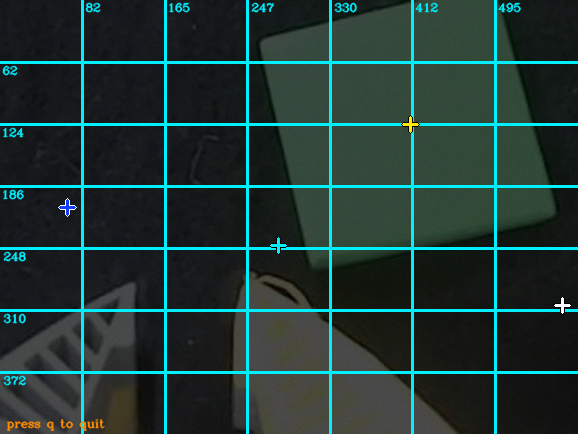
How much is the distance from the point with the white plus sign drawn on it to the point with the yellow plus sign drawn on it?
3.4cm
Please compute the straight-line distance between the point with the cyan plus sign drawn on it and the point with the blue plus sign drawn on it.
3.4cm
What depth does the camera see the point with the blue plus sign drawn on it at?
14.7cm
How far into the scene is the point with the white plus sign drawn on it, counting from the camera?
14.2cm
